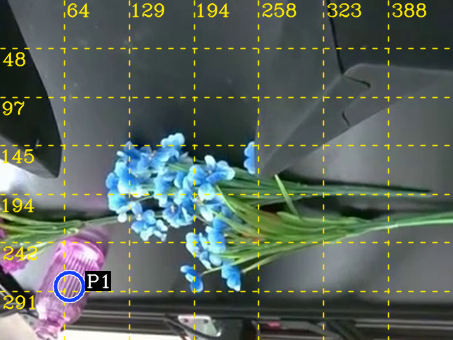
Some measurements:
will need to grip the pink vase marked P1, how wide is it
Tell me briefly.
Looks like 5.7 cm.
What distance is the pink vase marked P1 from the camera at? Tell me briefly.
The camera is 48.6 cm from the pink vase marked P1.
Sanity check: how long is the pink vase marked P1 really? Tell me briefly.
About 13.3 cm, I think.
